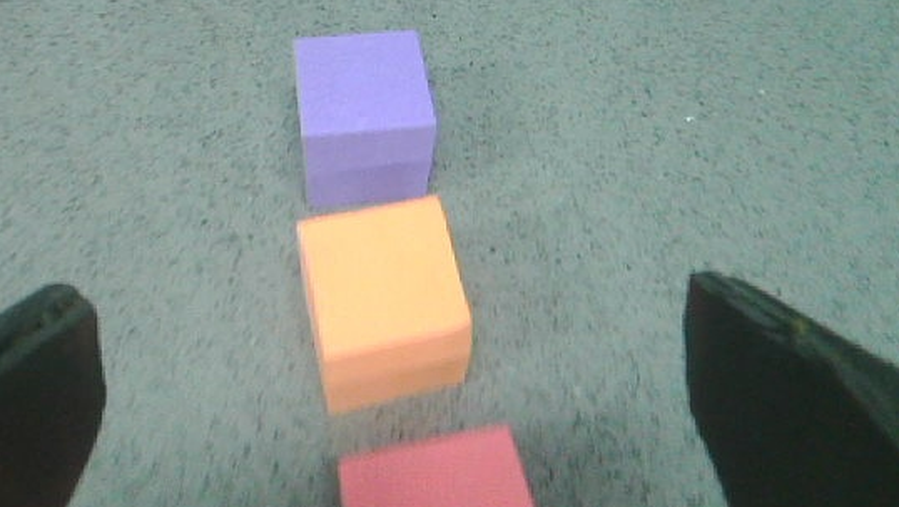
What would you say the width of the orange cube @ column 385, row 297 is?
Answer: roughly 5.8 cm
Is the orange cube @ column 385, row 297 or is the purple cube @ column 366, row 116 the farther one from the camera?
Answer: the purple cube
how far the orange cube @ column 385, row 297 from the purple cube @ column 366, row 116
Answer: roughly 9.0 cm
